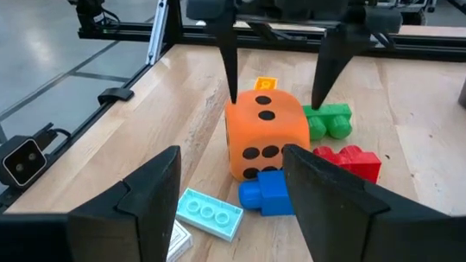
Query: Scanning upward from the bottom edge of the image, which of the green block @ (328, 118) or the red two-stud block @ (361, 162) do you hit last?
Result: the green block
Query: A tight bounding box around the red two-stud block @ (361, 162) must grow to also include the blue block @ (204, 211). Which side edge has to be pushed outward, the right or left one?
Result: left
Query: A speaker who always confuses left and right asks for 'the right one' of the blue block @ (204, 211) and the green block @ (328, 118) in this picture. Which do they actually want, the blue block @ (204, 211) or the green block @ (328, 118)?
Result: the blue block
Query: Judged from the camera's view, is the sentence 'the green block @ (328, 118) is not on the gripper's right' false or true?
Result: false
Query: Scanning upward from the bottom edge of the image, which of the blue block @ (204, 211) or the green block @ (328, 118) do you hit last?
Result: the green block
